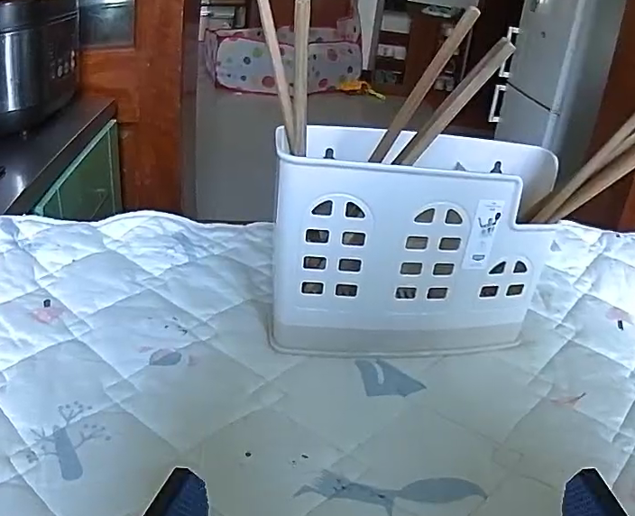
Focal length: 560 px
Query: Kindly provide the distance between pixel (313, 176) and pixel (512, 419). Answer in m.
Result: Straight line: 0.200 metres.
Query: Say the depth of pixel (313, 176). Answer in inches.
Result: Its depth is about 12.5 inches.
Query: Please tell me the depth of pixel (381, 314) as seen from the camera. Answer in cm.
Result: 37.0 centimetres, roughly.
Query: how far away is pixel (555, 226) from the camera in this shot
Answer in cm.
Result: I'd estimate 35.4 centimetres.
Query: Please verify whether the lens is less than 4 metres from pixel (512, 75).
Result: yes
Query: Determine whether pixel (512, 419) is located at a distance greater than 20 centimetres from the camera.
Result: yes
